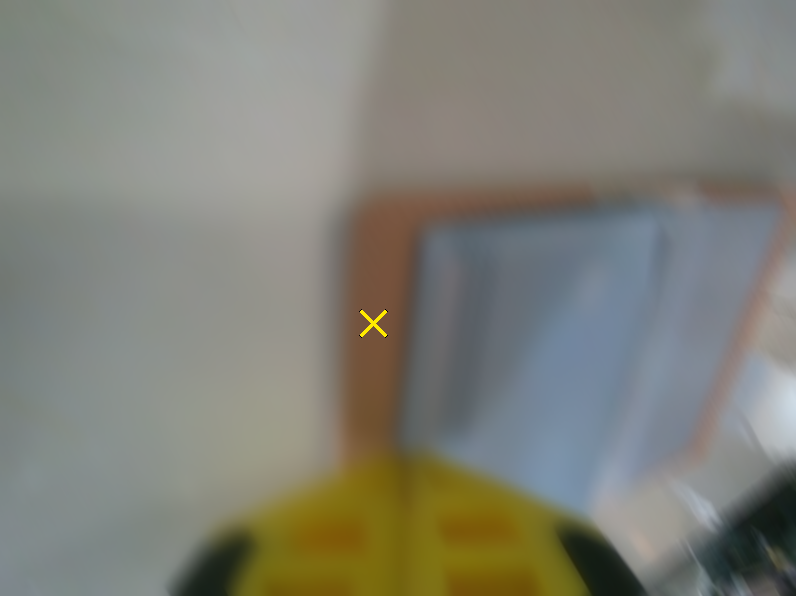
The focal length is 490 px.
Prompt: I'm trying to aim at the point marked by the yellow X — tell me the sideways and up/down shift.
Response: 0.006 m left / 0.031 m up

